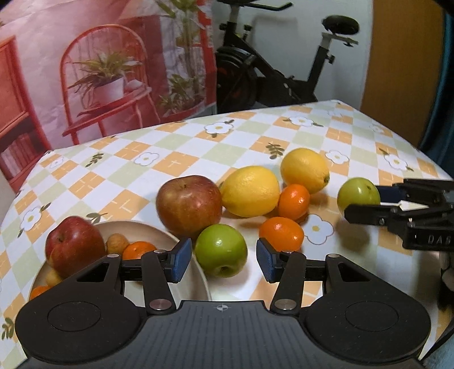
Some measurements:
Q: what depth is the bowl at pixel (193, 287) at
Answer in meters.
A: 0.168 meters
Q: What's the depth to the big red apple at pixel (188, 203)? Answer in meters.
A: 0.189 meters
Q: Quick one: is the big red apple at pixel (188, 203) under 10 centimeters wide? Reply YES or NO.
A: YES
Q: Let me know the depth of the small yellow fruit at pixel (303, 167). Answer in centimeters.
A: 22.9 centimeters
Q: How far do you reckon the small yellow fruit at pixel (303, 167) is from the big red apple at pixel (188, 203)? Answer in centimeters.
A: 13.5 centimeters
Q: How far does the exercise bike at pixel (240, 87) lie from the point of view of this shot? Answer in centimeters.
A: 127.9 centimeters
